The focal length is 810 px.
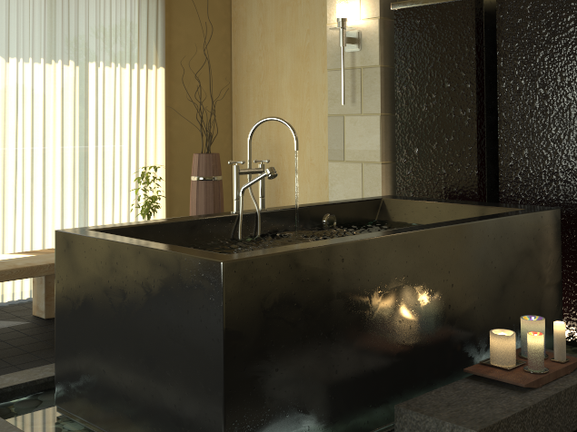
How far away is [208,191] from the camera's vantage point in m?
5.46

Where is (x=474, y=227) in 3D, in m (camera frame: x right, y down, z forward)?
(0.79, 0.05, 3.42)

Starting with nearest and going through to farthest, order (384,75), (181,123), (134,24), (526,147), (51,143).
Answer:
(526,147) → (384,75) → (51,143) → (134,24) → (181,123)

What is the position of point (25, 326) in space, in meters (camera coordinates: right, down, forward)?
(-1.56, 0.66, 4.75)

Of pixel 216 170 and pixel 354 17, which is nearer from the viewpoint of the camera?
pixel 354 17

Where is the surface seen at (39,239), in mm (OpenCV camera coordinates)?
(-1691, 157, 5444)

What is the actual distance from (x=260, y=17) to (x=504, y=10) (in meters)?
2.36

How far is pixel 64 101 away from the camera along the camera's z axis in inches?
215

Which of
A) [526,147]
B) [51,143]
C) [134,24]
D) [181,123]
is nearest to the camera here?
[526,147]

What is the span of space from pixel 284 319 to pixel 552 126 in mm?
2230

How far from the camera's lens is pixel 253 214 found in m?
3.84

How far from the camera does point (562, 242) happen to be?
4245mm

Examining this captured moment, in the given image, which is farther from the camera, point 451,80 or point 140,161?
point 140,161

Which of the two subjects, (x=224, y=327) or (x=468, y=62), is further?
(x=468, y=62)

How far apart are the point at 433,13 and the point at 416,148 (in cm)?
79

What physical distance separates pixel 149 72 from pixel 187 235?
2.67 meters

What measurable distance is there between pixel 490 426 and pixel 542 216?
1458 millimetres

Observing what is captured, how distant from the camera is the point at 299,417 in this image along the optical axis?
274 cm

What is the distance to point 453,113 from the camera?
4.65 metres

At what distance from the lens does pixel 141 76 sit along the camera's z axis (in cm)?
587

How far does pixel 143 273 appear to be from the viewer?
9.13ft

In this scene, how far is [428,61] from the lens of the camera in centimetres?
474

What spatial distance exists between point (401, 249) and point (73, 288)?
1284mm
